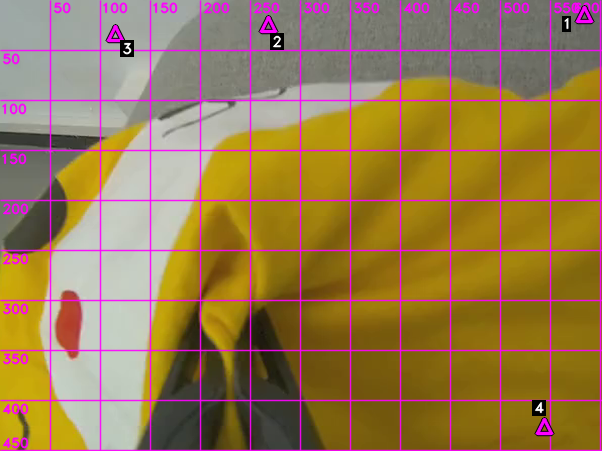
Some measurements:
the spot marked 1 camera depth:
252 millimeters
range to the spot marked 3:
574 millimeters
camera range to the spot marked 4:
143 millimeters
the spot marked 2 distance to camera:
301 millimeters
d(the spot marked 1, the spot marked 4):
200 millimeters
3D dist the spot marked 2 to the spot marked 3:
351 millimeters
